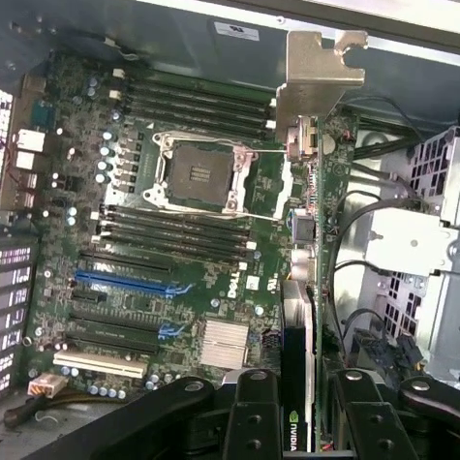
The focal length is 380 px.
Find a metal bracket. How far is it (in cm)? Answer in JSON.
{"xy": [412, 242], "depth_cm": 29.9}
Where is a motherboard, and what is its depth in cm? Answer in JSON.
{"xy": [172, 215], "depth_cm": 36.9}
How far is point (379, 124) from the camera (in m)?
0.387
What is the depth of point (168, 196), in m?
0.367
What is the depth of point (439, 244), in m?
0.299
